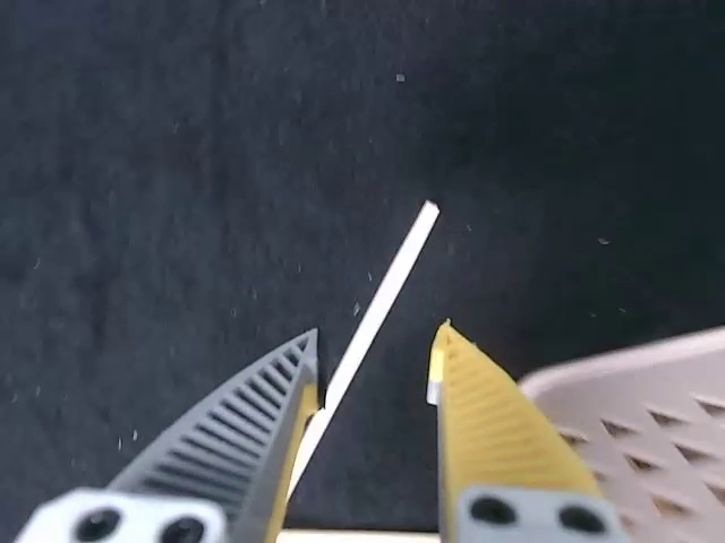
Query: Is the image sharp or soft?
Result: Soft
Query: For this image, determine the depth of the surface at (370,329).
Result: 19.1cm
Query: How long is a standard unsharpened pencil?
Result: A standard unsharpened pencil is about 19 centimetres long.
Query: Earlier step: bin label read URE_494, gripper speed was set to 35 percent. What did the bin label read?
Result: URE_494
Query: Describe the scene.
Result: Two pointed gripper fingers, one grey and one yellow, reach over a dark surface scattered with small specks. A thin white stick lies diagonally near them. Part of a pale pinkish container with holes is at the lower right.
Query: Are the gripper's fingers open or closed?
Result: Open, with a gap between them
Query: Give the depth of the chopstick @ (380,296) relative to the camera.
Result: 18.5cm
